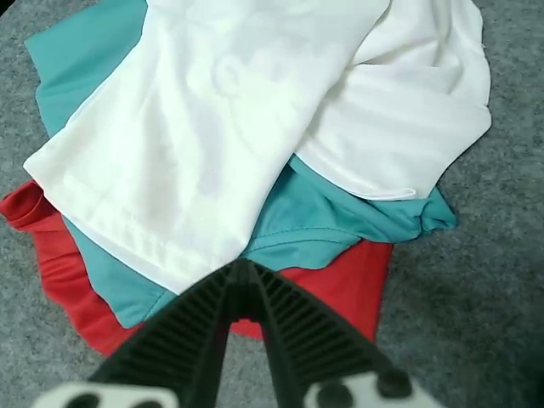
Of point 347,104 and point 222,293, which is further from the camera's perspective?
point 347,104

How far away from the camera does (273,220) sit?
0.25 m

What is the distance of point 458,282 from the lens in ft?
0.77

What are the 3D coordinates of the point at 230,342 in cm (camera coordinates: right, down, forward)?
(-2.5, 8.7, 24.5)

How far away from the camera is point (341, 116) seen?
23.5 centimetres

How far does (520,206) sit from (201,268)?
20.2 centimetres

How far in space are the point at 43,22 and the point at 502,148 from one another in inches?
14.70

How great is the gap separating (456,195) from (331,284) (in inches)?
3.89

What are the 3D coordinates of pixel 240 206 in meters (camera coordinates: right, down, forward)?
(-0.018, 0.001, 0.236)

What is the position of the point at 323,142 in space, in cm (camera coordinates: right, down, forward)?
(3.2, -3.9, 23.6)

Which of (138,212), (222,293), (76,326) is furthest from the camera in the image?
(76,326)

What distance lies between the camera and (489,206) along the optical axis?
0.24 meters

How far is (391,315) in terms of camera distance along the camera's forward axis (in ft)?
0.78

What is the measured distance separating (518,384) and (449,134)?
151mm

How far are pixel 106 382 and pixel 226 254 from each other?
6.20 inches

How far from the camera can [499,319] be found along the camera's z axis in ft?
0.75

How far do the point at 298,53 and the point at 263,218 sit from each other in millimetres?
103

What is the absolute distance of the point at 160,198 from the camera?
0.760ft

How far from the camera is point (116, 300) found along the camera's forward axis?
21.8 centimetres

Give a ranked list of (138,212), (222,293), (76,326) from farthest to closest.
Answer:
(76,326) > (138,212) > (222,293)

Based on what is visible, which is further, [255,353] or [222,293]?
[255,353]

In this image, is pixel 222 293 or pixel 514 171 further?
pixel 514 171

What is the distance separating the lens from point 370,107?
9.27 inches
